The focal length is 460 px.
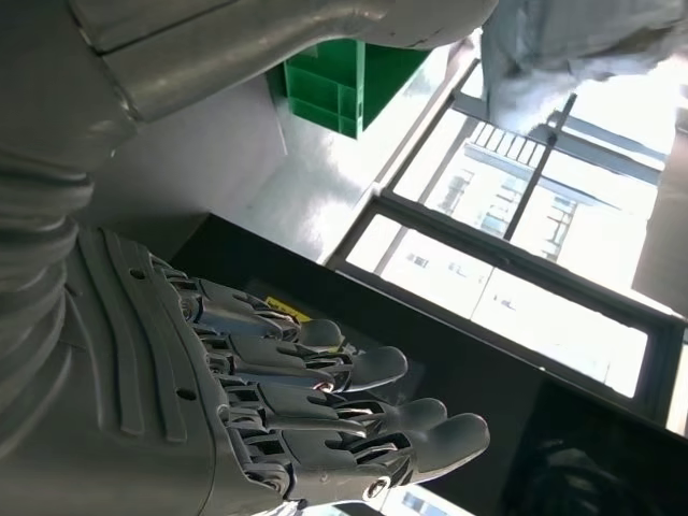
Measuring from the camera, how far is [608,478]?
392mm

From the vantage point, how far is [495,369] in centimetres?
44.1

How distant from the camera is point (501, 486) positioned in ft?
1.283

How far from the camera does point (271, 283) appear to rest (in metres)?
0.502

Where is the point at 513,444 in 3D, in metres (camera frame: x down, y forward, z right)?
(0.171, 0.408, 0.155)

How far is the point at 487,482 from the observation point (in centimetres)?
39.3

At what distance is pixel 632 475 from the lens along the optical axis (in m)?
0.393

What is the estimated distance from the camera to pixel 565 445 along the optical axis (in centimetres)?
40.7

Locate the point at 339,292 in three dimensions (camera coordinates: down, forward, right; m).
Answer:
(0.037, 0.490, -0.004)

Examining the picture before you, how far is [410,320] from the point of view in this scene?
0.467 meters

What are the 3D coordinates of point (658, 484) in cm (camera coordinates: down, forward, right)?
(20.5, 38.7, 28.3)

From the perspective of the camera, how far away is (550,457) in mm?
402
